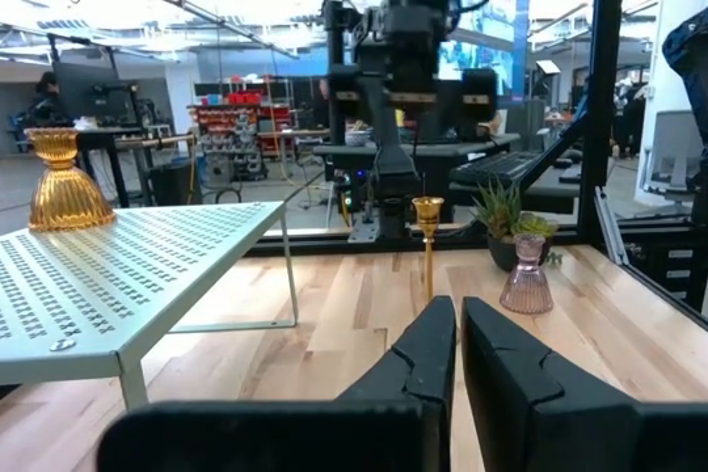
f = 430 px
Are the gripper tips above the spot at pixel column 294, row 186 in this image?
No.

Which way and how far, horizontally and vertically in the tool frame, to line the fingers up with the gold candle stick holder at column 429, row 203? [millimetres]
You'd move 2mm left and 51mm down.

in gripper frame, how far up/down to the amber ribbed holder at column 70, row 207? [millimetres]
You'd move 45mm down.

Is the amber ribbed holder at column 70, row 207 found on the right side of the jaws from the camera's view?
no

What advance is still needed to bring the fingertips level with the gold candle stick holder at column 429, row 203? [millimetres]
295mm ahead.

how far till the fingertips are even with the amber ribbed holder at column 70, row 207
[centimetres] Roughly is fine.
The amber ribbed holder at column 70, row 207: 26cm.

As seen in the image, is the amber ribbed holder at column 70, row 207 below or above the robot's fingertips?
The amber ribbed holder at column 70, row 207 appears above the robot's fingertips in the image.

